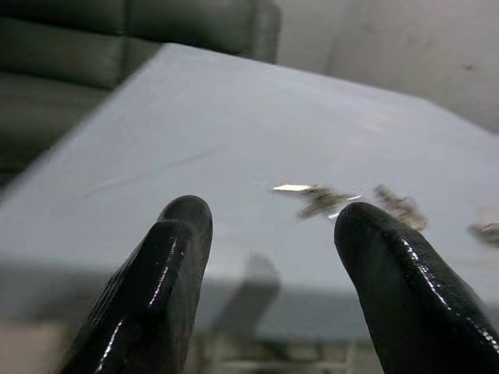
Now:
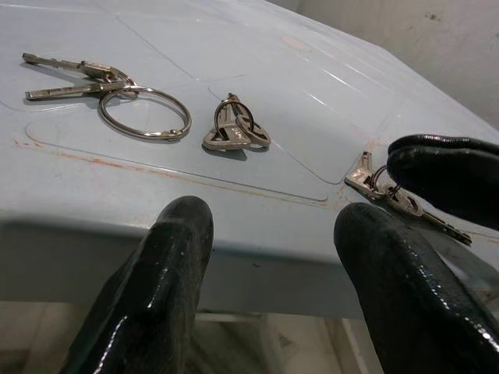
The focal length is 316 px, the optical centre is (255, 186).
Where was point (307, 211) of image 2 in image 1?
[489, 268]
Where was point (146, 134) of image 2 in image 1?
hidden
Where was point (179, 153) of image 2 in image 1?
hidden
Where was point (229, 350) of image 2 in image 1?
out of view
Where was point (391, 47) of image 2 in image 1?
[431, 96]
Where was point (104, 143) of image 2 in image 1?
hidden
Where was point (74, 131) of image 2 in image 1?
hidden
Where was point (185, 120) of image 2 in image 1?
hidden
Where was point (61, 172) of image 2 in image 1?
hidden
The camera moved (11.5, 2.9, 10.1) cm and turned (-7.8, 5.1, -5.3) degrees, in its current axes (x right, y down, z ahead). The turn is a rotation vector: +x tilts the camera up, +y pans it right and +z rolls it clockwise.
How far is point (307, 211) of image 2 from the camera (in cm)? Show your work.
In image 1: (489, 268)
Lens distortion: small
Without the rotation = (489, 268) rotated by (7.8, -5.1, 5.3) degrees = (437, 238)
Disparity in x = 437 - 307 = 130 px
Pixels from centre = 437 - 255 = 182 px
Depth = (focal length · move right - pixels from centre · move ahead) / disparity = (316 · 11.5 - 182 · 10.1) / 130 = (3634 - 1838.2) / 130 = 1795.8 / 130 = 13.8 cm
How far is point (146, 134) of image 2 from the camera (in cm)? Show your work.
In image 1: hidden, so can't triangulate
Estimated depth ≈ 13.6 cm
